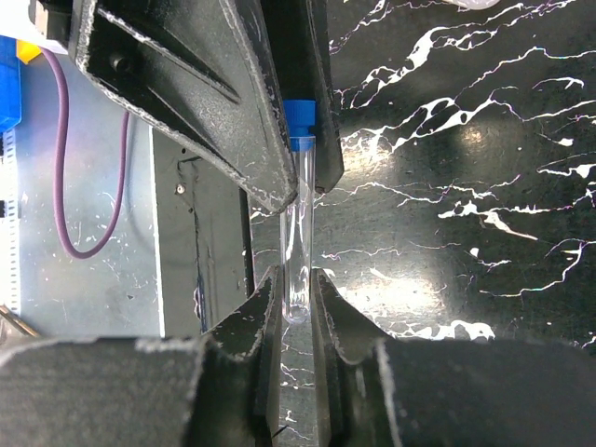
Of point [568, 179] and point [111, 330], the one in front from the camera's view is point [568, 179].
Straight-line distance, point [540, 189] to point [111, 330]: 19.0in.
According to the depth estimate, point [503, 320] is 9.8in from the camera.
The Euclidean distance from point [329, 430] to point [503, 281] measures 8.9in.
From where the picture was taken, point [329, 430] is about 2.6in away.
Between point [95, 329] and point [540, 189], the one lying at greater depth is point [95, 329].
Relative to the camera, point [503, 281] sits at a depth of 9.9in.
